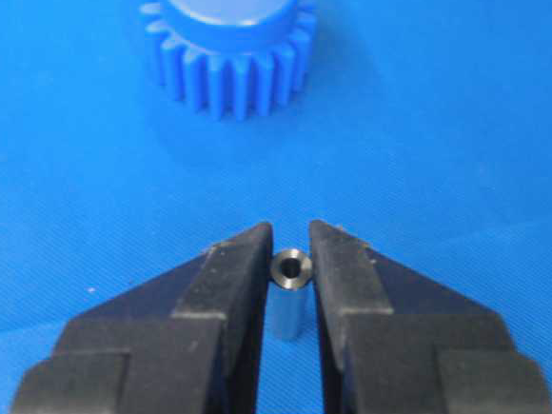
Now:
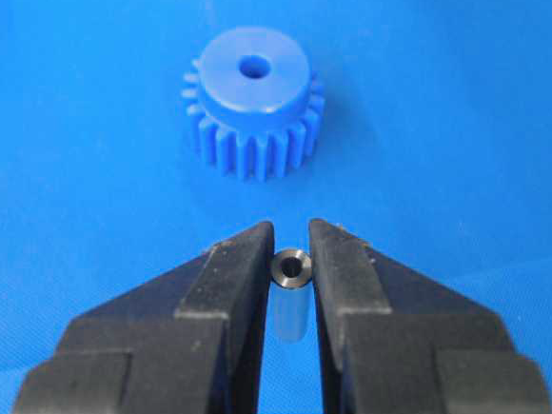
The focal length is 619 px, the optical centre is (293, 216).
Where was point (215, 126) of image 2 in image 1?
[183, 46]
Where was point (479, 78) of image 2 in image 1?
[493, 6]
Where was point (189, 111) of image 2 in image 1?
[151, 30]
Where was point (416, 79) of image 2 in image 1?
[421, 6]
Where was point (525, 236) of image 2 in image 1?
out of view
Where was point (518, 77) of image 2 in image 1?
[537, 6]
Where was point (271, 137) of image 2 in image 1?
[252, 61]
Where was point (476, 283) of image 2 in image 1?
[499, 238]
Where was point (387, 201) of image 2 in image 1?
[392, 144]
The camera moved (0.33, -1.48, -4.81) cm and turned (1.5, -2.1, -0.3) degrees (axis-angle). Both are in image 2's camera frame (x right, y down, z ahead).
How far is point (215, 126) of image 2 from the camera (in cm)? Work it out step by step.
Same point in image 1: (183, 46)
Lens distortion: small
Corrected for the turn = (183, 46) rotated by (-1.5, 2.1, 0.3) degrees = (208, 64)
Shift in y = 64 - 126 = -62 px
Pixels from centre = 64 - 216 = -152 px
Depth = (focal length * move down - pixels from centre * move ahead) / shift = (619 * (-1.48) - (-152) * (-4.81)) / (-62) = (-916.12 - 731.12) / (-62) = -1647.24 / (-62) = 26.6 cm
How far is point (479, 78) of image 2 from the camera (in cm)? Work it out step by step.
Same point in image 1: (493, 6)
Lens distortion: small
Corrected for the turn = (493, 6) rotated by (-1.5, 2.1, 0.3) degrees = (518, 23)
Shift in y = 23 - 78 = -55 px
Pixels from centre = 23 - 216 = -193 px
Depth = (focal length * move down - pixels from centre * move ahead) / shift = (619 * (-1.48) - (-193) * (-4.81)) / (-55) = (-916.12 - 928.33) / (-55) = -1844.45 / (-55) = 33.5 cm
